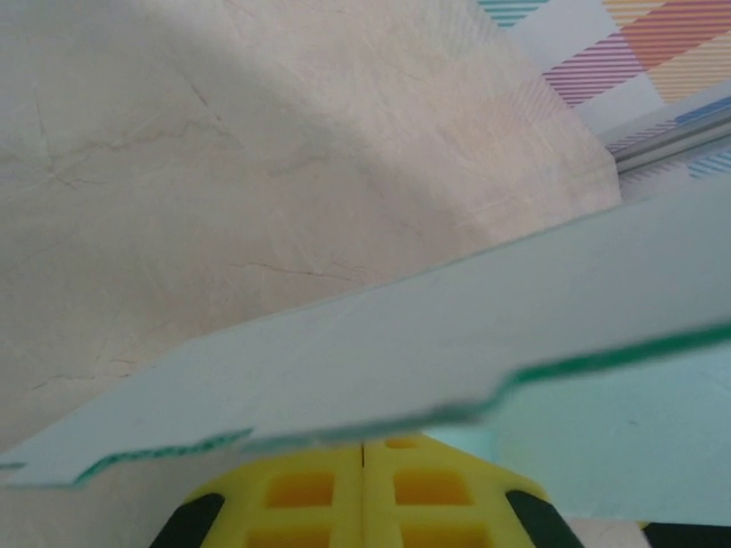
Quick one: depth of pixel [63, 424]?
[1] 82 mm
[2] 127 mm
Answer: [2] 127 mm
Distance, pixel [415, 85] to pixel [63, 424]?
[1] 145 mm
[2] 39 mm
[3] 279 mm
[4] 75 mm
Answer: [3] 279 mm
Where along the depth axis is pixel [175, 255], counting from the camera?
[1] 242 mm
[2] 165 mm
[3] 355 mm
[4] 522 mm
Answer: [2] 165 mm
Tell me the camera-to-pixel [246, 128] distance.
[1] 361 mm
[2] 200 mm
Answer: [2] 200 mm
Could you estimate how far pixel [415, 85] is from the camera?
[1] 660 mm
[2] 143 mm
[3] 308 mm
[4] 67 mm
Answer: [3] 308 mm
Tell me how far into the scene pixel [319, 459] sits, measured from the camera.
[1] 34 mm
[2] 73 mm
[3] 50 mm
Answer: [2] 73 mm
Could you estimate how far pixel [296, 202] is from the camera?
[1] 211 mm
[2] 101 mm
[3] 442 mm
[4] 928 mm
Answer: [1] 211 mm
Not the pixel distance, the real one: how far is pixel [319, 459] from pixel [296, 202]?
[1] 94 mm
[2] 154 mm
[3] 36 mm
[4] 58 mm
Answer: [2] 154 mm
